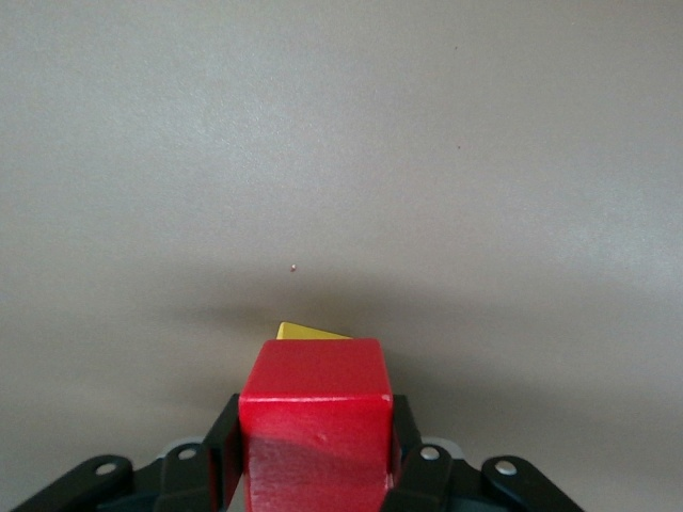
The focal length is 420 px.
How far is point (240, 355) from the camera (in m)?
0.231
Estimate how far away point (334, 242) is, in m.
0.229
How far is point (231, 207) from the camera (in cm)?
22.0
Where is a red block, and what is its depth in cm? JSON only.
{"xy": [316, 402], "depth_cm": 13.2}
